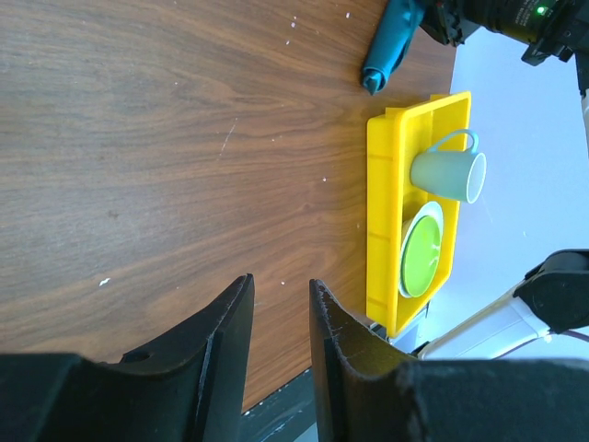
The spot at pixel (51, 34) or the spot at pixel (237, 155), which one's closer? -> the spot at pixel (51, 34)
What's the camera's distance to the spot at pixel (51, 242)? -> about 248mm
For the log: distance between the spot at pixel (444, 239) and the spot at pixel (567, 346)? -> about 305mm
